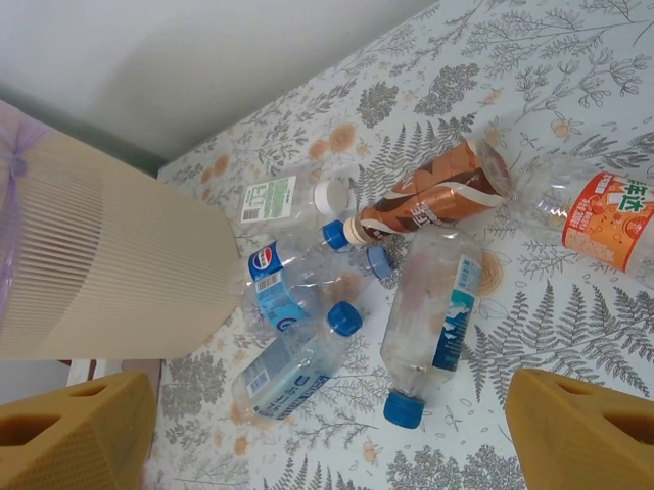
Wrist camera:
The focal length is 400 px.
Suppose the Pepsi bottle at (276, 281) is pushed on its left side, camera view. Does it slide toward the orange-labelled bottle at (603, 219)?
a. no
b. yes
b
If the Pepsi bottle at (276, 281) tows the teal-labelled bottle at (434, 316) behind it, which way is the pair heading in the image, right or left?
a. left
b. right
a
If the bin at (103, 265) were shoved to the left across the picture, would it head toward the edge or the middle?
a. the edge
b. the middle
a
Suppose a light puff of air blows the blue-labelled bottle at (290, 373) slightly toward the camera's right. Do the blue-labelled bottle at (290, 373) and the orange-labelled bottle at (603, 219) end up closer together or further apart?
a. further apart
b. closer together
b
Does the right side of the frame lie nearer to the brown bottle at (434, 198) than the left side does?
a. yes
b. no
a
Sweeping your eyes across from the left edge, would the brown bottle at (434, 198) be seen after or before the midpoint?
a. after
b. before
a
